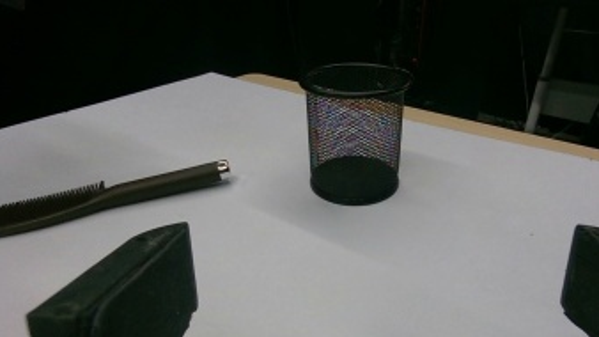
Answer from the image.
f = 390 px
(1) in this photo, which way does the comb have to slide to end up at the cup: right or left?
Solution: right
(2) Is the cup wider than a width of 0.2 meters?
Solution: no
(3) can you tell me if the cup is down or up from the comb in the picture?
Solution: up
